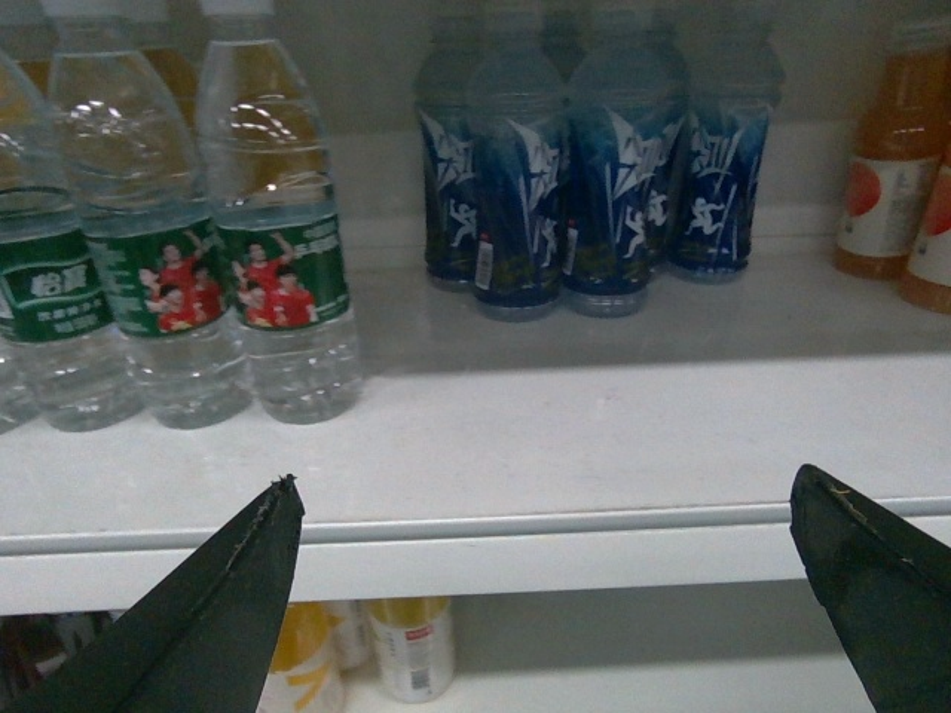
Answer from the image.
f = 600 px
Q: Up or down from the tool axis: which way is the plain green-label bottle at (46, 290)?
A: down
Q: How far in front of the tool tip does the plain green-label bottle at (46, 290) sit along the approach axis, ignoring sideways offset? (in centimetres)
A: approx. 21.2 cm
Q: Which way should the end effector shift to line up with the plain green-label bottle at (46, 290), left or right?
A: left
